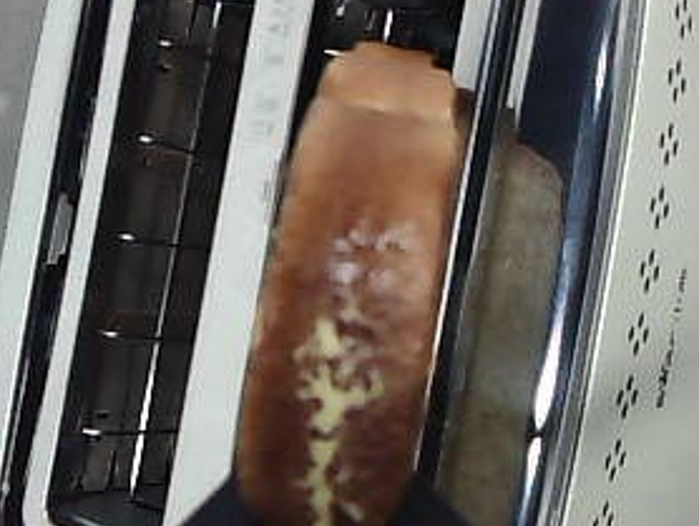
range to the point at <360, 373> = 10.0 centimeters
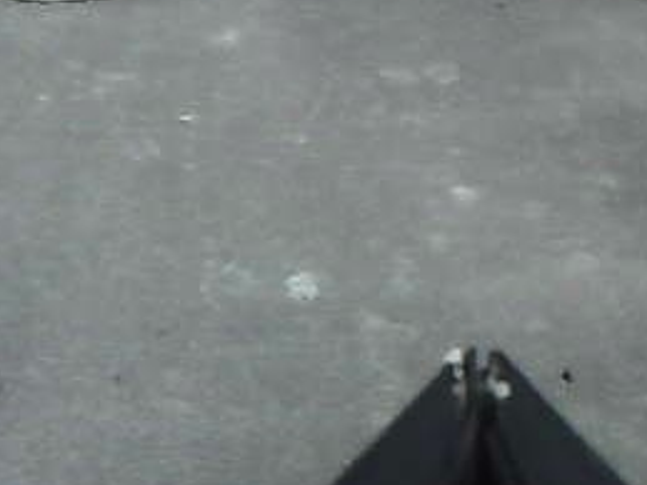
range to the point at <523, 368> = 30.7 centimeters
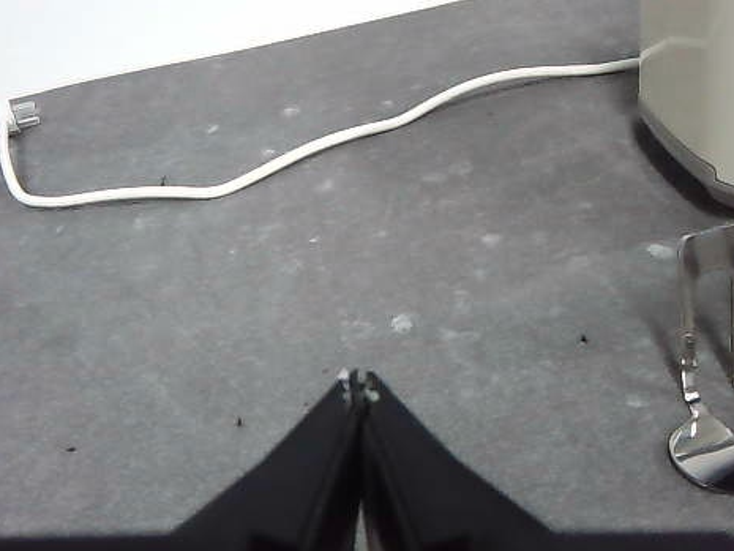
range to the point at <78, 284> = 40.6 centimeters
